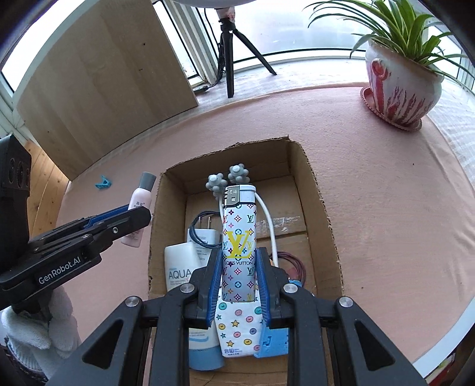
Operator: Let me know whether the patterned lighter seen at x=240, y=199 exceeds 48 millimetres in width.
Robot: Nope
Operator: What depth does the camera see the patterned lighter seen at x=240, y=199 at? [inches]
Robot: 5
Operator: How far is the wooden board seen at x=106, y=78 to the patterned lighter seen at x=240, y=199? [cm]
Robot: 45
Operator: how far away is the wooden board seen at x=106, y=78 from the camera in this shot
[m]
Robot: 0.26
